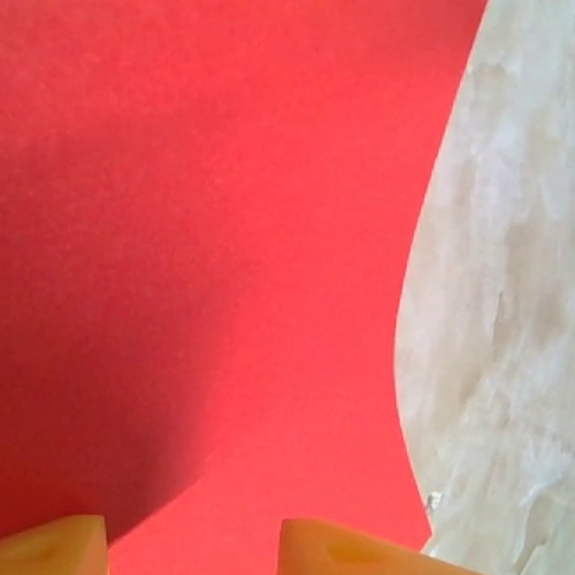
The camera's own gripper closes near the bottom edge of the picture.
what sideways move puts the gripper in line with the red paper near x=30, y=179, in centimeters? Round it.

Left: 2 centimeters.

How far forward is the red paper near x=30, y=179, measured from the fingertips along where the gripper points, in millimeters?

7 millimeters.

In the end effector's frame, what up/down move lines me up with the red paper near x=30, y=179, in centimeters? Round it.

Up: 5 centimeters.

